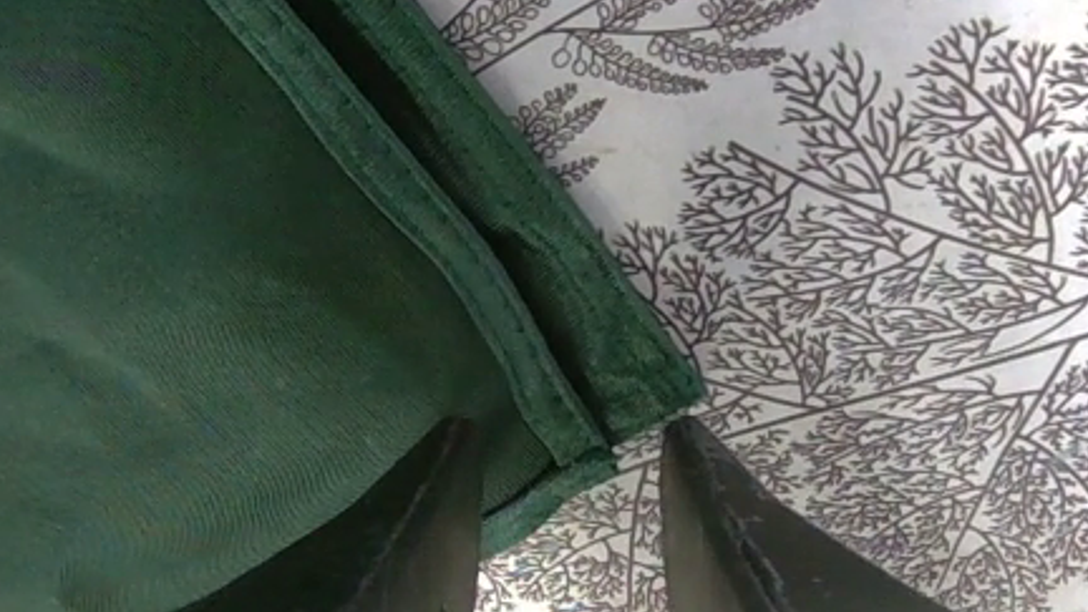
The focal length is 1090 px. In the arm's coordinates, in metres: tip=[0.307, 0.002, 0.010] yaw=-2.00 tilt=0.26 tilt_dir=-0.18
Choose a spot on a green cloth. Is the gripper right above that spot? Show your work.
Green cloth: pixel (41, 225)
Spot straight below the gripper: (569, 431)
Gap right in the image ≈ -0.068 m
Gap up in the image ≈ 0.029 m
Image right, in the arm's axes = (cos(yaw), sin(yaw)) = (cos(-2.00), sin(-2.00)) = (-0.416, -0.909)
Image up, in the arm's axes = (-sin(yaw), cos(yaw)) = (0.909, -0.416)
Move = gap right × image right + gap up × image up = -0.068 × (-0.416, -0.909) + 0.029 × (0.909, -0.416) = (0.055, 0.050) m
Target = tip + move = (0.307, 0.002) + (0.055, 0.050) = (0.362, 0.052) m
Length of the move = √(0.055² + 0.050²) = 0.074 m
Lined up (within 0.02 m)? 0.074 ≥ 0.02, so no
